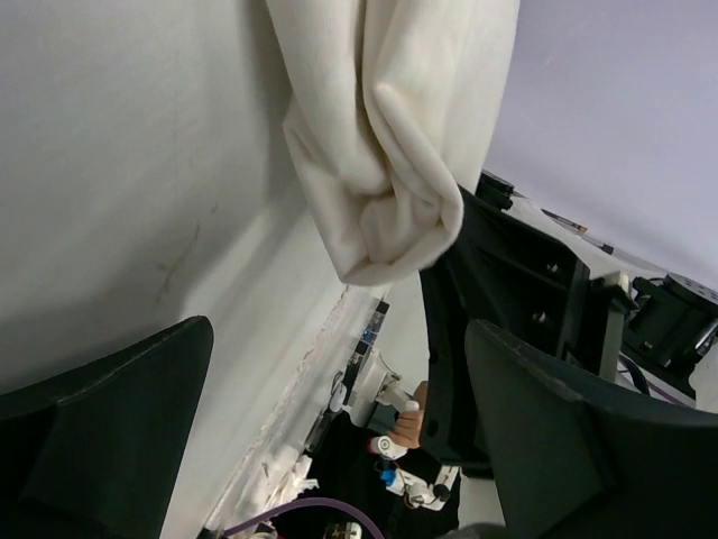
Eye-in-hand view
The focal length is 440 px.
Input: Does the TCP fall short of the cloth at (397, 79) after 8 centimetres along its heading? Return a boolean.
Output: False
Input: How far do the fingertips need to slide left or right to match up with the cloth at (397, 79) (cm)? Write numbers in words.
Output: Two centimetres right
